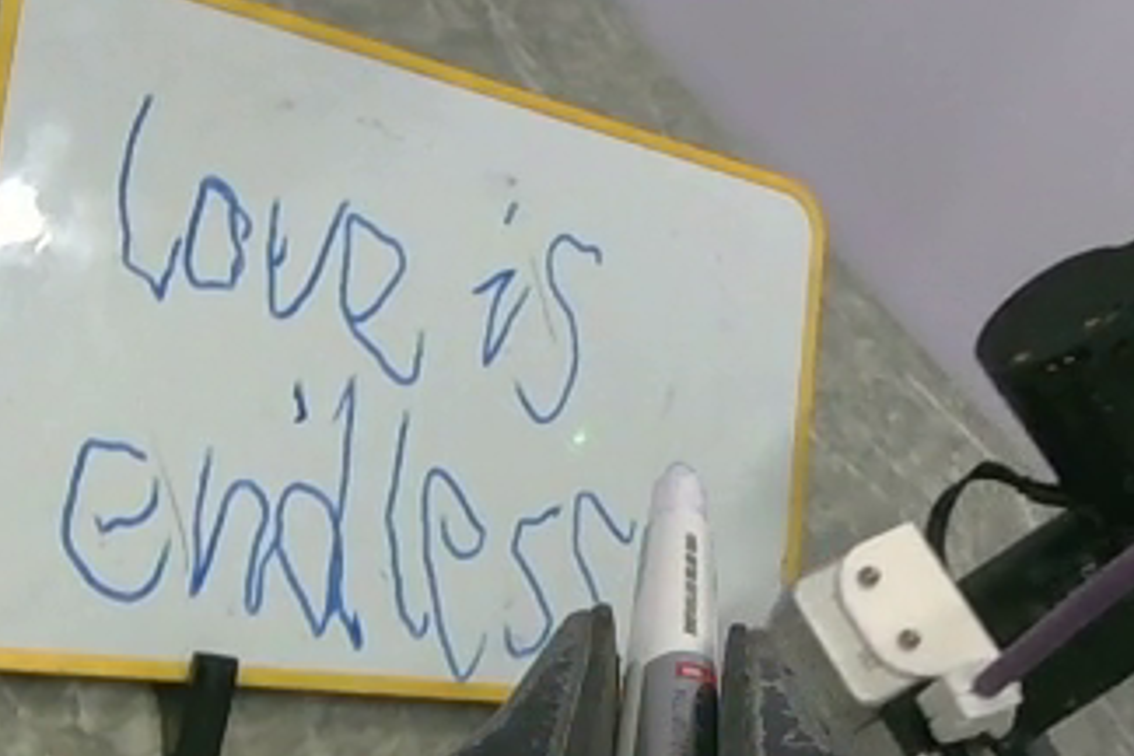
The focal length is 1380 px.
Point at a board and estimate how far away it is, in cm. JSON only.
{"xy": [677, 288], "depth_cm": 51.7}
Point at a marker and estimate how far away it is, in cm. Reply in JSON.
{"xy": [663, 726], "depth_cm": 12.8}
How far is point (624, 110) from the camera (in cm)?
86.8
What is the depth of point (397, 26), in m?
0.781
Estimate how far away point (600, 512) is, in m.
0.496
